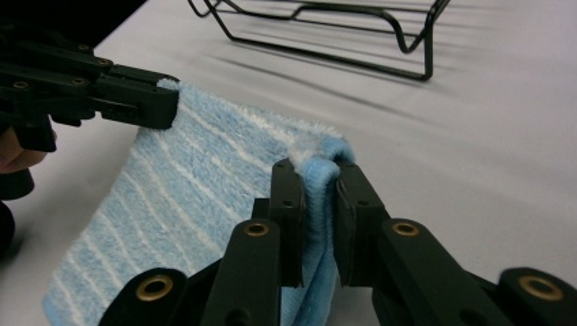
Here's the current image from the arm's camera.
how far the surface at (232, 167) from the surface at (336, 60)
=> 0.121 meters
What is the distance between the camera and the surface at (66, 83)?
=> 0.144 meters
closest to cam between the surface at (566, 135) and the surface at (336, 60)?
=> the surface at (566, 135)
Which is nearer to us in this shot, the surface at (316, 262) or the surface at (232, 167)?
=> the surface at (316, 262)
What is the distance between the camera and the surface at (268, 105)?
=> 0.218 meters
